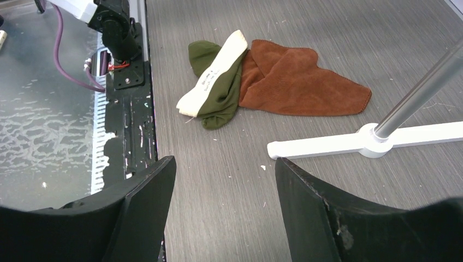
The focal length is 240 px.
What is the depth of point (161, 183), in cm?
12.1
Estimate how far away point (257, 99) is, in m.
0.445
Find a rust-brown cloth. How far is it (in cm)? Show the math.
Location: (290, 87)
Opposite edges: (242, 71), (370, 95)
Size in pixels = √((370 − 242)² + (95 − 71)²) = 130 px
Real size ≈ 25.4 cm
Distance from the camera = focal length × real size / size in pixels = 240 × 25.4 / 130 = 46.9 cm
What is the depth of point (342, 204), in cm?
7.4
